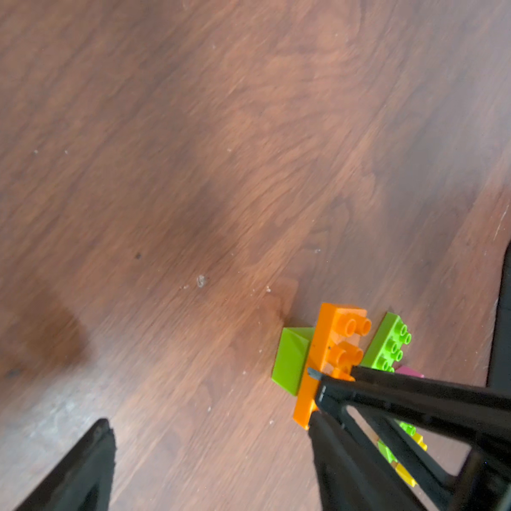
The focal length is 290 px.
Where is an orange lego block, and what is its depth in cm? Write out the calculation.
Location: (334, 355)
Opposite edges: (306, 361), (349, 373)
Size in the image = √((349 − 306)² + (373 − 361)²) = 45 px
Physical size ≈ 2.3 cm
Depth = focal length × physical size ÷ size in the image = 290 × 2.3 ÷ 45 = 14.8 cm
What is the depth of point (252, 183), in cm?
14.1
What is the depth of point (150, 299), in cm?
12.3
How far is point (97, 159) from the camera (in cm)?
10.1
